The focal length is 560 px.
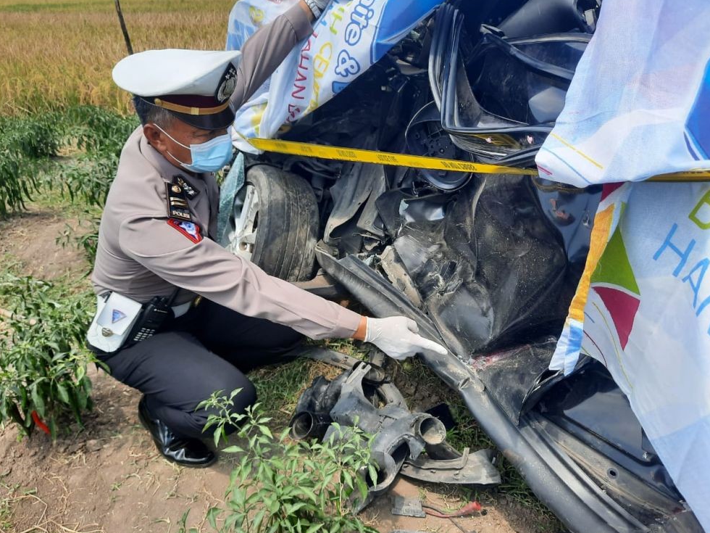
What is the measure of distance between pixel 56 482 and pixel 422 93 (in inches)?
90.8

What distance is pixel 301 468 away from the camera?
2220 millimetres

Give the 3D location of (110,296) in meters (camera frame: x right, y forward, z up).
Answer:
(-0.99, 2.26, -0.12)

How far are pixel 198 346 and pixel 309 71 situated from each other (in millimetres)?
1342

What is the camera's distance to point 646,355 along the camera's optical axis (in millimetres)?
1454

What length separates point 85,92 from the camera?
288 inches

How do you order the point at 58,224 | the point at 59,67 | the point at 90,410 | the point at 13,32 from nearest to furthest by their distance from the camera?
the point at 90,410 < the point at 58,224 < the point at 59,67 < the point at 13,32

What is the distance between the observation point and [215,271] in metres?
2.05

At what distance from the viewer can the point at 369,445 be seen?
1.75 meters

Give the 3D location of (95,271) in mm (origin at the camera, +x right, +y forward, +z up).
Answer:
(-1103, 2363, -22)

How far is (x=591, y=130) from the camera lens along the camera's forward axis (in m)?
1.42

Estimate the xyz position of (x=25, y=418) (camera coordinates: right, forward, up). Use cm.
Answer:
(-134, 227, -62)

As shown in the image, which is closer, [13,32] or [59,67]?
[59,67]

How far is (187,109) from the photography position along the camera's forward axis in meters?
2.02

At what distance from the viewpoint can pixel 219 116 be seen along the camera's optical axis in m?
2.12

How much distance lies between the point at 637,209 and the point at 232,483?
1.38 meters

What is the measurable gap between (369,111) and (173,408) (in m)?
1.73

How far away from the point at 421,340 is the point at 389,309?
0.37m

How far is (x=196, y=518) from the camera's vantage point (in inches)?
82.3

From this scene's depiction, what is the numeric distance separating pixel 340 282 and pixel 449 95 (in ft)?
3.48

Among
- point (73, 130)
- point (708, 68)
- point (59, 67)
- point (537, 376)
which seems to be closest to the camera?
point (708, 68)

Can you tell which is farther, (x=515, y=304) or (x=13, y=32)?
(x=13, y=32)

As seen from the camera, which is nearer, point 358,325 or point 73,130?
point 358,325
